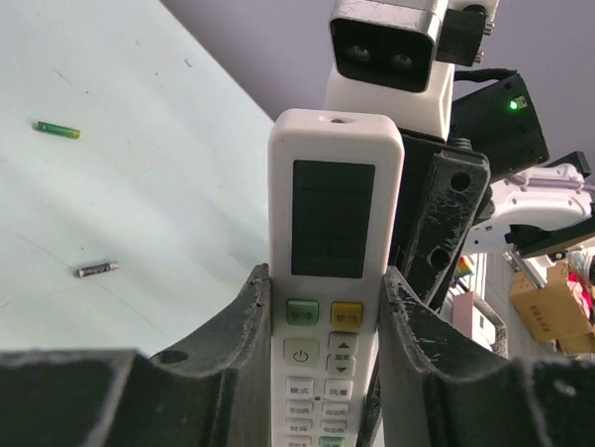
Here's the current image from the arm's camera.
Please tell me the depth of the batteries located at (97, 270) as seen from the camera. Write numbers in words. twenty inches
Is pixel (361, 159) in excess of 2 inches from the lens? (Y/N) Y
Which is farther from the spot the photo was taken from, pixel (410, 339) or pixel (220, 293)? pixel (220, 293)
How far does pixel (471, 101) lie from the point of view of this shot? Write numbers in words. ten inches
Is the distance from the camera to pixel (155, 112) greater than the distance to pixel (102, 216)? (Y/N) Y
